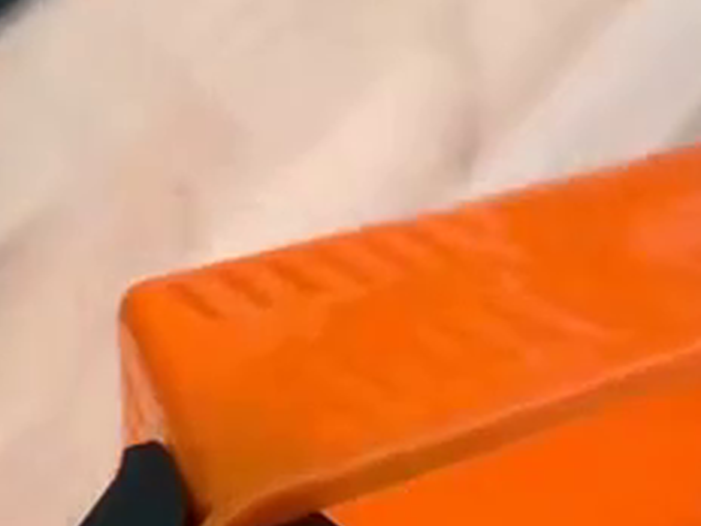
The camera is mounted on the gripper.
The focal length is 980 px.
[request] Point 566,74 to point 675,518, how far? Measure in cm. A rough figure will do.
[reply] Approx. 23 cm
[request] Is point 521,346 nearer the camera than point 436,143, or is it the reverse?
[reply] Point 521,346
[request] Tell me how far into the scene point 566,74 sits, measured from the camera. Measure in cm. A rough figure will do.
[reply] Approx. 39 cm
